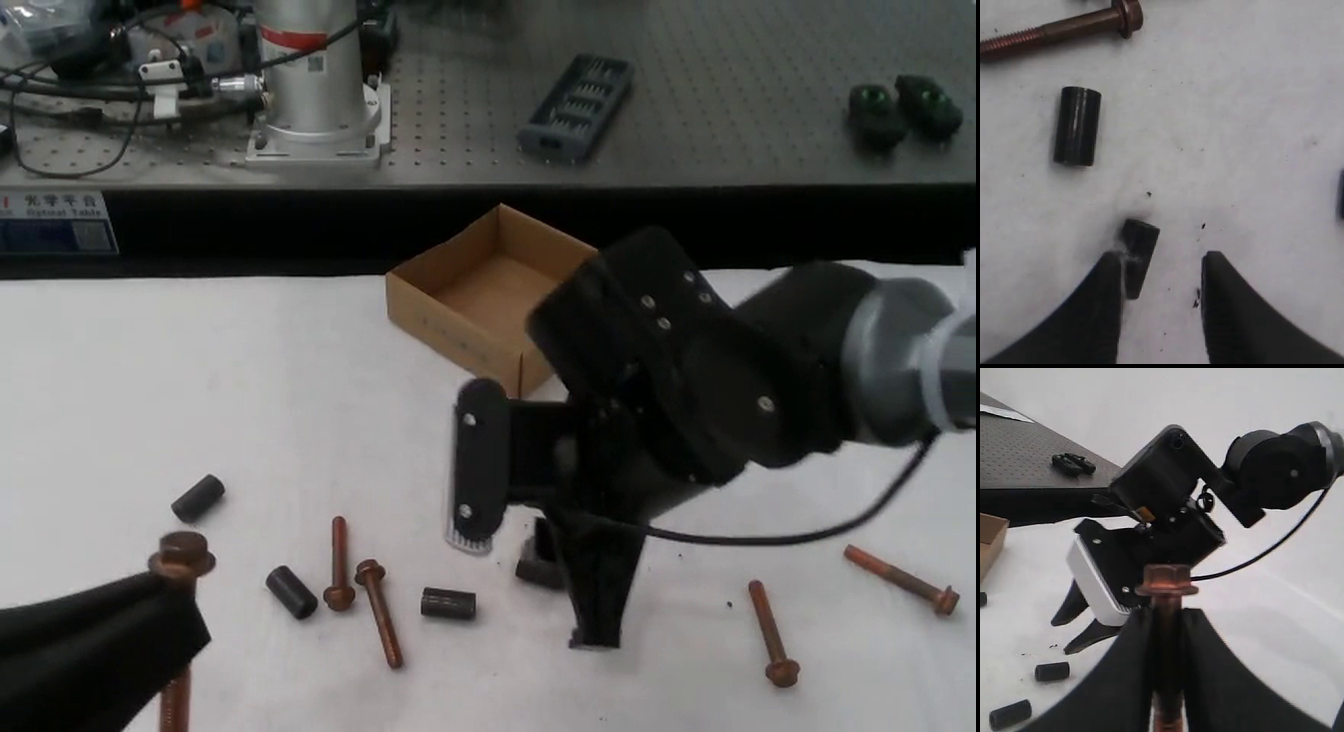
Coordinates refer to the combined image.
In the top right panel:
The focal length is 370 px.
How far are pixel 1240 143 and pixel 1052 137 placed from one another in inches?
4.06

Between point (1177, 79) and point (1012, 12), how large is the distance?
8.2cm

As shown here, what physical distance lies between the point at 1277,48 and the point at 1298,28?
20mm

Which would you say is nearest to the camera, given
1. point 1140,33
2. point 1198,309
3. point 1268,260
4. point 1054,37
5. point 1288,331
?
point 1288,331

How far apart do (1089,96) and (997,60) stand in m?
0.04

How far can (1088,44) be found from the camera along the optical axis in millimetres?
172

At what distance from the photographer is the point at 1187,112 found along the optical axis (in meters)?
0.20

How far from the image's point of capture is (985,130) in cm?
15.9

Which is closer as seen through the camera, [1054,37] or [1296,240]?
[1054,37]

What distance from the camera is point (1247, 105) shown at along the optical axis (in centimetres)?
20.9

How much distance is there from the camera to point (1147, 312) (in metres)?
0.20

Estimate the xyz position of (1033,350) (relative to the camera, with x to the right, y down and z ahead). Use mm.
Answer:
(-21, 27, 62)

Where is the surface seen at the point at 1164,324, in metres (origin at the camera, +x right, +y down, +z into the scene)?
(0.001, 0.076, 0.202)

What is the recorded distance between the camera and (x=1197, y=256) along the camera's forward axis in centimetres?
10.4

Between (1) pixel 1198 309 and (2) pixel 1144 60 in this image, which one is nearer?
(1) pixel 1198 309

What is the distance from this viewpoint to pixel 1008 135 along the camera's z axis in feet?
0.53

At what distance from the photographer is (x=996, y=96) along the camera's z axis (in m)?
0.16
